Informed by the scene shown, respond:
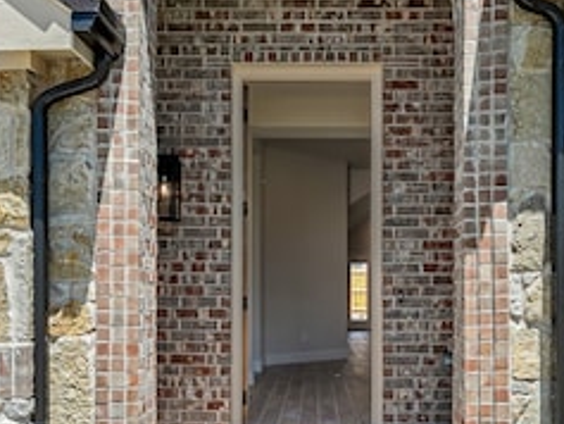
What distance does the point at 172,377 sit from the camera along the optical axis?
6.29 m

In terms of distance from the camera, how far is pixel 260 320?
37.7 feet

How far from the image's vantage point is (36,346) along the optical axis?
15.2 ft

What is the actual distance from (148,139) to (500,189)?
2167 millimetres

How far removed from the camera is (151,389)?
16.8 ft

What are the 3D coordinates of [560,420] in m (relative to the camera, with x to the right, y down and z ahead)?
(1.59, 1.19, 4.52)

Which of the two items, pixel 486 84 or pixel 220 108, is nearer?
pixel 486 84

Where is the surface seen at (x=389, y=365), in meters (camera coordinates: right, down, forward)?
(0.84, 1.20, 6.24)

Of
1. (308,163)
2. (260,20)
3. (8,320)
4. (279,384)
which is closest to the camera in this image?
(8,320)

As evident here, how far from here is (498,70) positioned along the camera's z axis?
477cm

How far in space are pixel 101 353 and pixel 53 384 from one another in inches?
12.9

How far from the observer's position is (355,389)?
30.6 feet

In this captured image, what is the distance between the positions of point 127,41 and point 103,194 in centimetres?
91

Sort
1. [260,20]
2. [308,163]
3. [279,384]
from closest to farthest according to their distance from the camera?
[260,20] → [279,384] → [308,163]

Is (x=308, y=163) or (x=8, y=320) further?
(x=308, y=163)

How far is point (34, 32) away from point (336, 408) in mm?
4846

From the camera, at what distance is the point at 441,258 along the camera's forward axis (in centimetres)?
634

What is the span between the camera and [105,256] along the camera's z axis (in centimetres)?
477

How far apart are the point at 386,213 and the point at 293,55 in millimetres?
1393

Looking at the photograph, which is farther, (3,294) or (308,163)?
(308,163)

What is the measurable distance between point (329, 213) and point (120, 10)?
9053 mm

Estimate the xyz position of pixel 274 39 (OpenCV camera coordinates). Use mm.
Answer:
(-46, -1289, 6290)

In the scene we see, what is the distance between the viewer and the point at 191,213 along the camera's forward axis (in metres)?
6.40
